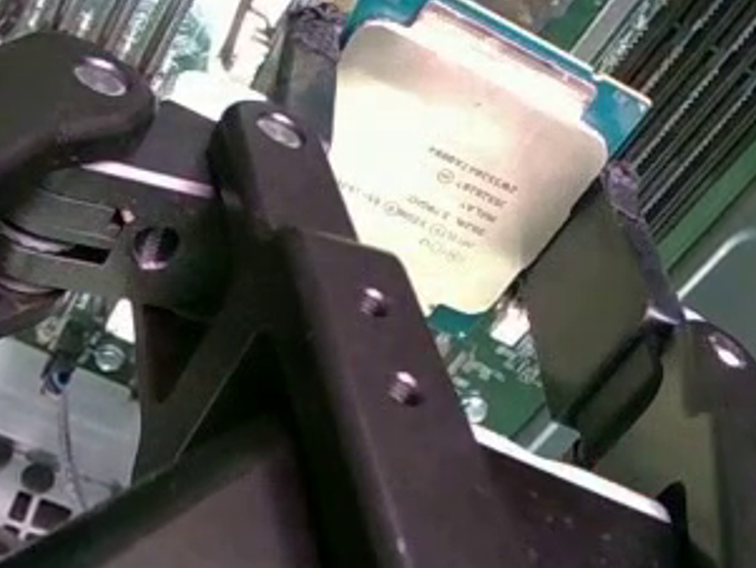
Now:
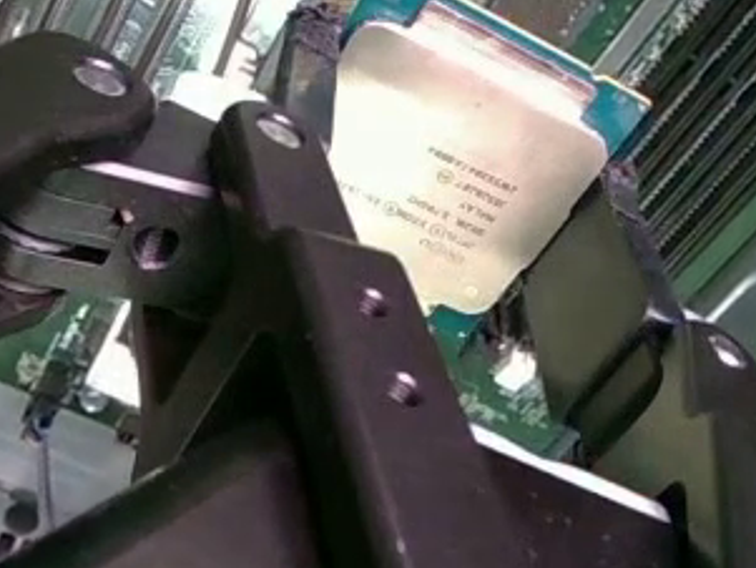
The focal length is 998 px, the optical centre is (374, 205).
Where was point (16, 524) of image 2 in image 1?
[33, 482]
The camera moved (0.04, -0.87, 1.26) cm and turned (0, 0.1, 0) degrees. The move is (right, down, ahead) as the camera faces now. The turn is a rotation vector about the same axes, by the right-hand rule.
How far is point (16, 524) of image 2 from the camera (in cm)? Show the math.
Same point in image 1: (33, 482)
Lens distortion: small
Corrected for the turn = (33, 482) rotated by (0, -0.1, 0) degrees = (31, 482)
Disparity in y = 482 − 524 = -42 px
Pixels from centre = 482 − 205 = 277 px
Depth = (focal length × move down − pixels from centre × move ahead) / disparity = (998 × (-0.87) − 277 × 1.26) / (-42) = (-868.26 − 349.02) / (-42) = -1217.28 / (-42) = 29.0 cm
